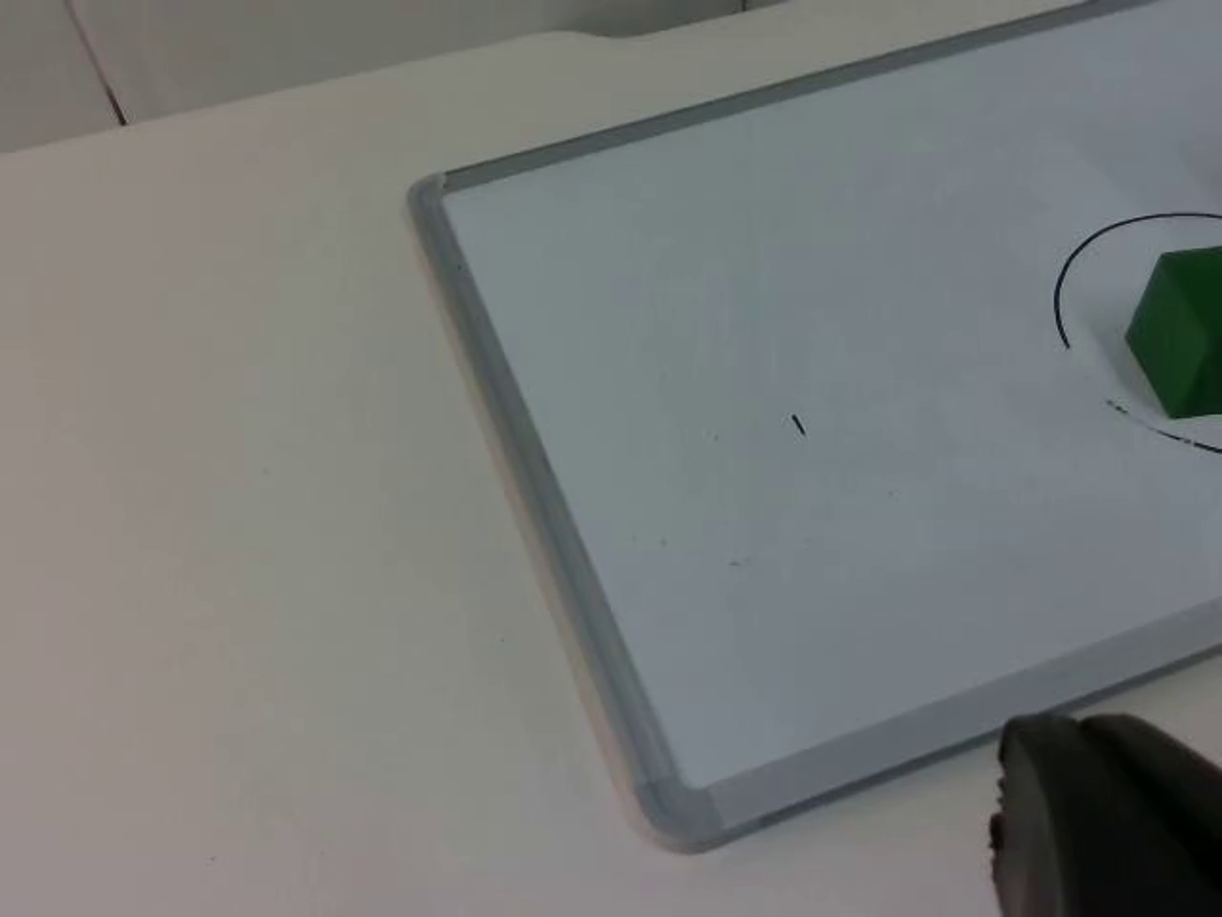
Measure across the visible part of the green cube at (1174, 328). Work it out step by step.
Physical size ≈ 6.8 cm
Opposite edges: (1174, 253), (1174, 417)
Size in pixels = 417 - 253 = 164 px
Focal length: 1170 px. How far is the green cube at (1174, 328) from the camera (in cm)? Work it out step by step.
Depth = focal length * physical size / size in pixels = 1170 * 6.8 / 164 = 48.5 cm
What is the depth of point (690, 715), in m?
0.425
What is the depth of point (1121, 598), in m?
0.445
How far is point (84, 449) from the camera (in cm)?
52.9
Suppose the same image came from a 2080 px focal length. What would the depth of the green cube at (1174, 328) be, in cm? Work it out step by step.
Depth = focal length * physical size / size in pixels = 2080 * 6.8 / 164 = 86.2 cm
